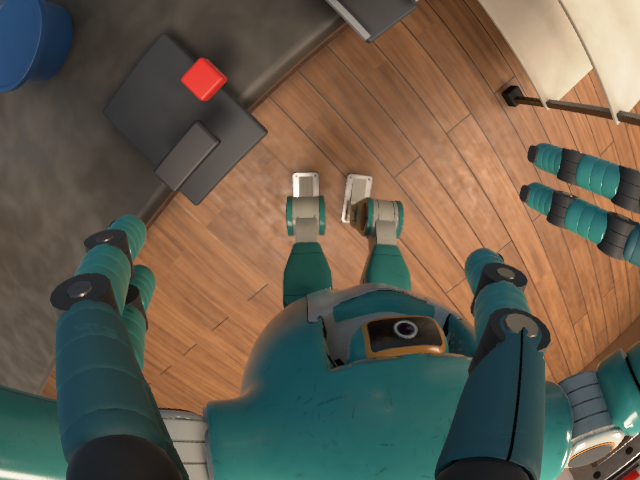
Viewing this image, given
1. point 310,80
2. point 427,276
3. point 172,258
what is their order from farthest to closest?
point 427,276 > point 172,258 > point 310,80

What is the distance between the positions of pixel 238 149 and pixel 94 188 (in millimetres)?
177

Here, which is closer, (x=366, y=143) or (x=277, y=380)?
(x=277, y=380)

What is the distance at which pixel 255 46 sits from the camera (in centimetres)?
25.2

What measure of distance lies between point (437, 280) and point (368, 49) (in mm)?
1042

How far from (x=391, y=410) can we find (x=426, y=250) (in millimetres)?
1221

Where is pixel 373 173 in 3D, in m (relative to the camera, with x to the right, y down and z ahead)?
(0.207, -0.257, 1.237)

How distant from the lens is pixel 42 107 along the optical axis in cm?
25.2

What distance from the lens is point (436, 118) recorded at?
1.149 meters

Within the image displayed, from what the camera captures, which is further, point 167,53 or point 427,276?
point 427,276

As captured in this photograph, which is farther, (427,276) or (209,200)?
(427,276)

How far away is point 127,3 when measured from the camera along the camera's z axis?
0.721 feet

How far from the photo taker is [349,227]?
52.30 inches

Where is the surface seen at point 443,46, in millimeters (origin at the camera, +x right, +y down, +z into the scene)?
(467, -732, 1029)

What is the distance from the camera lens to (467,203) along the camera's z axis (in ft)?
4.268

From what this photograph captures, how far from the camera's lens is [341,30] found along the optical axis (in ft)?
3.054

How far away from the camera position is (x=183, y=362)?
1631 millimetres

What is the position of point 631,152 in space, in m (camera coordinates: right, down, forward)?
(1.743, -0.490, 1.193)

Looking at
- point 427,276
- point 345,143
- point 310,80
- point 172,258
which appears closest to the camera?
point 310,80

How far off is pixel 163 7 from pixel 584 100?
1704 mm

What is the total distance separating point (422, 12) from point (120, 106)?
1.167 metres

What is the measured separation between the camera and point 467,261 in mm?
129

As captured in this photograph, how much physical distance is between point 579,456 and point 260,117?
124.6cm
